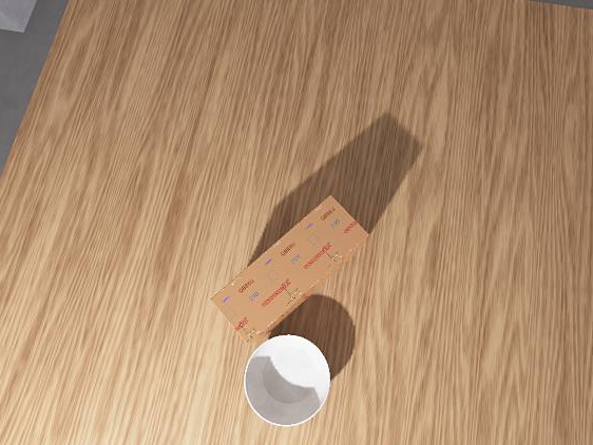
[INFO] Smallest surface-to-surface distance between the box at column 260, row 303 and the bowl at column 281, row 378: 8mm
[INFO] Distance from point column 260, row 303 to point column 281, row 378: 155mm
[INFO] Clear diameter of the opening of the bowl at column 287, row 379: 124mm
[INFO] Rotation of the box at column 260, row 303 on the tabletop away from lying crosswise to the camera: 41 deg
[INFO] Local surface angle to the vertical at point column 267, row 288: 90 deg
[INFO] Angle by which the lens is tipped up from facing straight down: 15 deg
